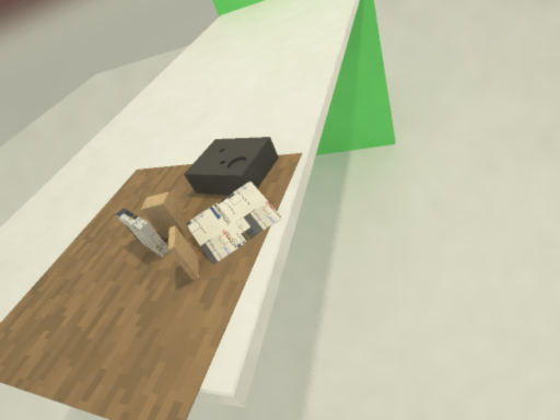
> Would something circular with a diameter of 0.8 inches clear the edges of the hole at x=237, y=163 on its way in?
Yes
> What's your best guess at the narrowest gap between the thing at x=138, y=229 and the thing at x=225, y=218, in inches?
1.4
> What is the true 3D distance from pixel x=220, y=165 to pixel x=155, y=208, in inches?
4.4
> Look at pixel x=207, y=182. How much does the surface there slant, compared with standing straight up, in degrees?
0
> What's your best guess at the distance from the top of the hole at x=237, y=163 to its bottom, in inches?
0.2
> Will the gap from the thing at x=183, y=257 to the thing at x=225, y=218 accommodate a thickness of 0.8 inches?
No
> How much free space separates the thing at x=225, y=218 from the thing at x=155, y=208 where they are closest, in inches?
0.7
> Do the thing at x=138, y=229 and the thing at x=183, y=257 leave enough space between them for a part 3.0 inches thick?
No
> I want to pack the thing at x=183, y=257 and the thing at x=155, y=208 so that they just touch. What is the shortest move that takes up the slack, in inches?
2.2
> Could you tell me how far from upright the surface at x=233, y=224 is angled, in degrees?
70
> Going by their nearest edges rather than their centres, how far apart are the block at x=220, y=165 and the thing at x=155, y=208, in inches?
2.3
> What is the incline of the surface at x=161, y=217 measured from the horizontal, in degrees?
90
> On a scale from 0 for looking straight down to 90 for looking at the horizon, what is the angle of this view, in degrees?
52
